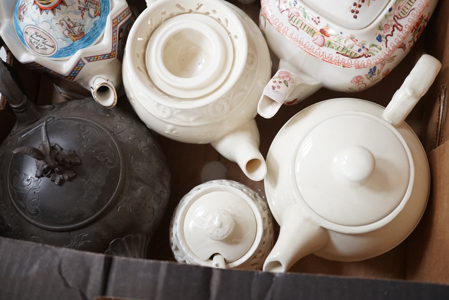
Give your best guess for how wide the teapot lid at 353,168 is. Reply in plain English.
It's about 10.2 centimetres across.
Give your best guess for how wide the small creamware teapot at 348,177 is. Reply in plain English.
It's about 14.1 centimetres across.
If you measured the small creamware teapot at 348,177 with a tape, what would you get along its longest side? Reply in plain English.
Probably 22.6 centimetres.
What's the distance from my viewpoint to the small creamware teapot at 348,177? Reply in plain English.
The depth is 37.5 centimetres.
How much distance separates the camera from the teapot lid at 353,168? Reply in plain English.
Maybe 36.9 centimetres.
